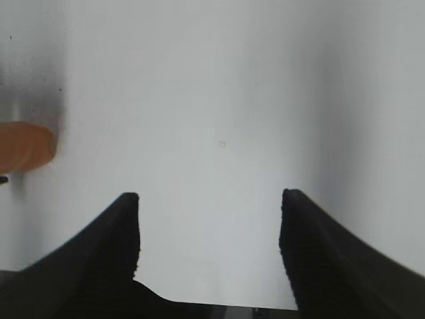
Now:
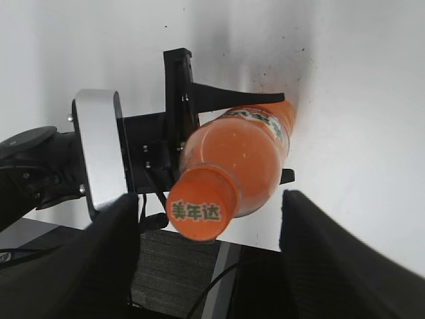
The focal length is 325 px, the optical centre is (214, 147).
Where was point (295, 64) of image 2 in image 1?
[55, 102]
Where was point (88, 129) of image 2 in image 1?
out of view
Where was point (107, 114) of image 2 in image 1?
out of view
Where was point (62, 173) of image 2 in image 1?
out of view
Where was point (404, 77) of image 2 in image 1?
[129, 115]
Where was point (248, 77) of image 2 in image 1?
[20, 112]
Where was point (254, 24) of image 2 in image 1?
[24, 69]
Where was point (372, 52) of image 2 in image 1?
[108, 95]
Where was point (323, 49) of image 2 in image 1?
[75, 91]
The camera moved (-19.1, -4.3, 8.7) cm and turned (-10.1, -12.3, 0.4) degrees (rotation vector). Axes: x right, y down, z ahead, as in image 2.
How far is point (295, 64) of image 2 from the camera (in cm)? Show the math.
Same point in image 1: (55, 102)
Lens distortion: small
With the camera's turn undone = (55, 102) rotated by (10.1, 12.3, -0.4) degrees = (130, 48)
Shift in x = 130 - 295 = -165 px
Pixels from centre = 130 - 214 = -84 px
Depth = (focal length * move right - pixels from centre * move ahead) / shift = (325 * (-19.1) - (-84) * 8.7) / (-165) = (-6207.5 - (-730.8)) / (-165) = -5476.7 / (-165) = 33.2 cm
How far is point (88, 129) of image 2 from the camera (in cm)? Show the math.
Same point in image 1: out of view, so can't triangulate
Depth by eye ~ 18.3 cm
